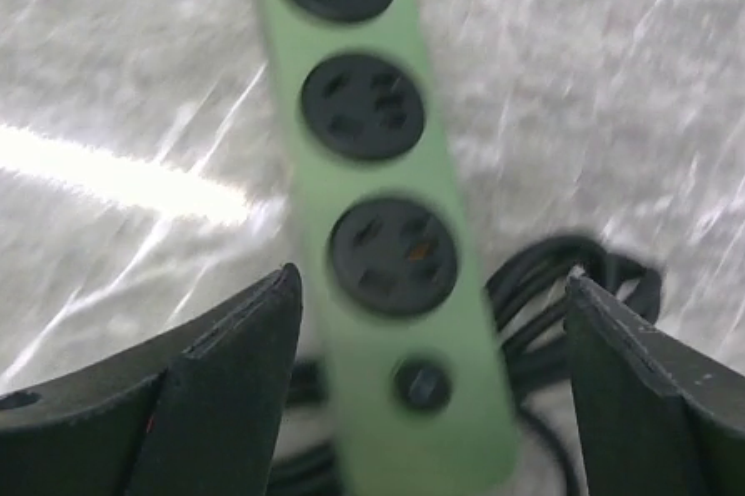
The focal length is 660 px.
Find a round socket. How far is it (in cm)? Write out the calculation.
Location: (395, 263)
Edge pixels: (330, 257), (457, 257)
Size in the image = 457 - 330 = 127 px
Physical size ≈ 3.4 cm
Depth = focal length × physical size / size in the image = 660 × 3.4 / 127 = 17.7 cm
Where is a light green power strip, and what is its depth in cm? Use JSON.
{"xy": [410, 460], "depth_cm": 16.4}
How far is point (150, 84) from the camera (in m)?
0.219
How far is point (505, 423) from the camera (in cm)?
17.3
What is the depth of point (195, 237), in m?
0.217
